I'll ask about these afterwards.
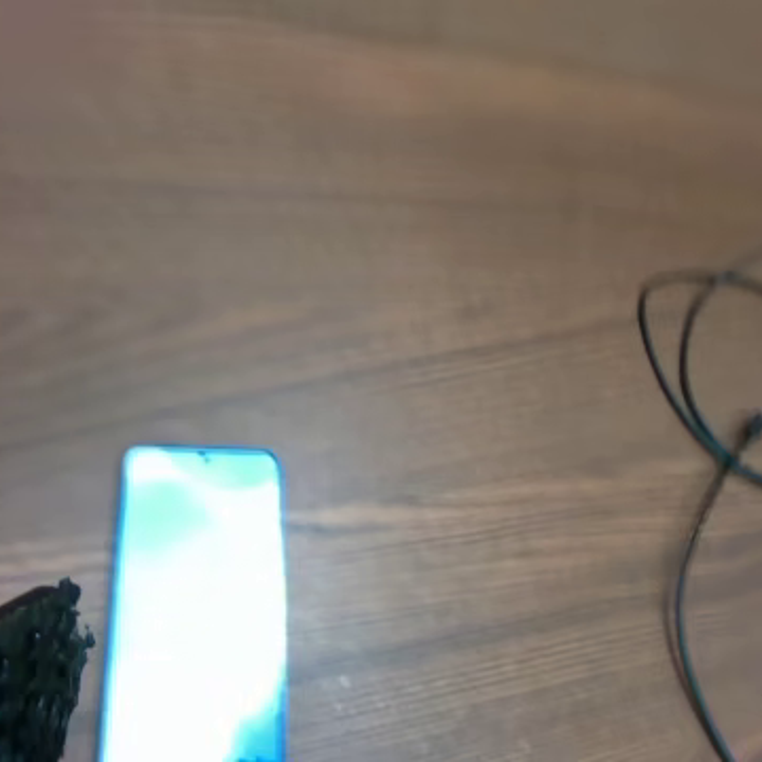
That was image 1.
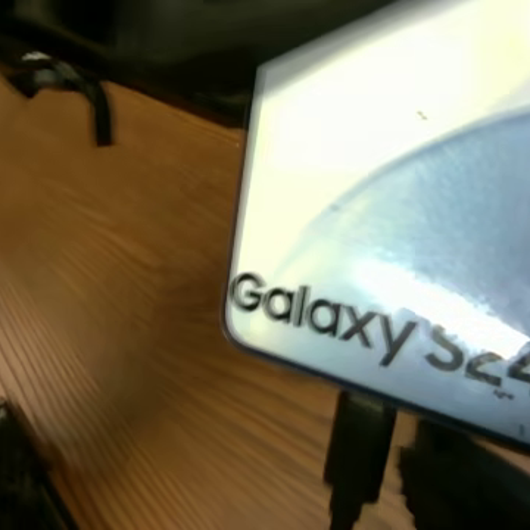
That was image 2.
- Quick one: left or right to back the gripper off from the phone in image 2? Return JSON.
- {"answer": "left"}
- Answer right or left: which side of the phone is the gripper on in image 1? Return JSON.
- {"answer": "right"}
